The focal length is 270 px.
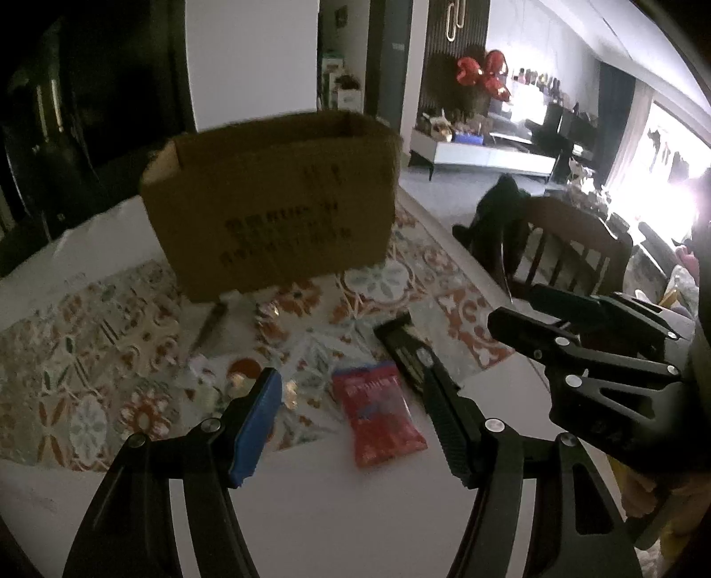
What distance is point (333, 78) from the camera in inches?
104.95

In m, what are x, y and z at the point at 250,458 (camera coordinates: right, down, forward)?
(-0.033, 0.051, 0.074)

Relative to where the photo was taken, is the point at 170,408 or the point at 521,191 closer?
the point at 170,408

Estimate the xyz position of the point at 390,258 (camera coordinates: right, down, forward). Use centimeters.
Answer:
(4.6, -5.3, 32.8)

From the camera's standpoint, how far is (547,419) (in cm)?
19.9

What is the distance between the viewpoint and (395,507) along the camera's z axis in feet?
0.521

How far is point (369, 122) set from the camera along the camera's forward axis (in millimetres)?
258

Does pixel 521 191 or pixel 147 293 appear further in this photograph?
pixel 521 191

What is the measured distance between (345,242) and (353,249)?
0.015 metres

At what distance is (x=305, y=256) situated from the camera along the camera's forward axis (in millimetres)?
273

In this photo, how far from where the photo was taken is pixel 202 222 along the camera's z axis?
20.0cm

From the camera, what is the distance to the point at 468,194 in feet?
6.743

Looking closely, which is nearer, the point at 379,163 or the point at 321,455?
the point at 321,455

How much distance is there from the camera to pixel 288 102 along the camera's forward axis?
102.6 cm

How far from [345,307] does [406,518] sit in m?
0.204

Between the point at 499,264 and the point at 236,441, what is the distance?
1.402 ft

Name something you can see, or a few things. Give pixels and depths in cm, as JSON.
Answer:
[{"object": "open cardboard box", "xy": [271, 209], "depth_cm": 21.7}, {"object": "red snack packet", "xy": [378, 411], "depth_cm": 18.9}, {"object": "dark slim stick-like packet", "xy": [209, 327], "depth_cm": 23.6}, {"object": "white bench", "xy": [356, 511], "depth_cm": 15.6}]

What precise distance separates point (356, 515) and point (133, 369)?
0.832 ft
